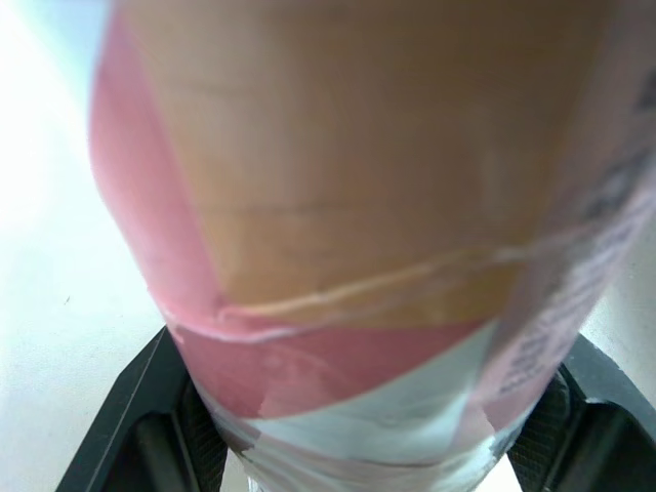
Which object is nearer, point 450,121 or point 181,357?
point 450,121

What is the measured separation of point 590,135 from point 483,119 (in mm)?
22

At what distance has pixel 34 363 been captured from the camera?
14.4cm

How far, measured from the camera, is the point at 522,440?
0.234 feet

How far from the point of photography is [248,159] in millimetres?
48

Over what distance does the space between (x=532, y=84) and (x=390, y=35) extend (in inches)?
0.73

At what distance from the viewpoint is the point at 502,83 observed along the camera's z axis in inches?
1.80

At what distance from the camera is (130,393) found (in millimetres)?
63

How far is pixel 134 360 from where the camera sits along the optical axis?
71mm

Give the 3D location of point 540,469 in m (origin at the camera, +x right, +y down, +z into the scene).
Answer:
(0.036, 0.038, 0.068)

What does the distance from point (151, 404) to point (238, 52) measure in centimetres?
5.2

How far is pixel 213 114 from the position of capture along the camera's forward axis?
48 mm

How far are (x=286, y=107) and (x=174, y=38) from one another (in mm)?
16

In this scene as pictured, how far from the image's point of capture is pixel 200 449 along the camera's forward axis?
0.07 m

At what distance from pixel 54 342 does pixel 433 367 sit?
0.483 feet

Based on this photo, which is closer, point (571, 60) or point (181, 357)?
point (571, 60)

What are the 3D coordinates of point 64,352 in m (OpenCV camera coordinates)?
(-0.096, 0.038, 0.144)

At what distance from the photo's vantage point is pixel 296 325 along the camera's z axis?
0.179 feet

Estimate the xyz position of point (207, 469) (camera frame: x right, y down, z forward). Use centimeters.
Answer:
(-2.1, 3.9, 7.0)

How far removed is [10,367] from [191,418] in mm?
122
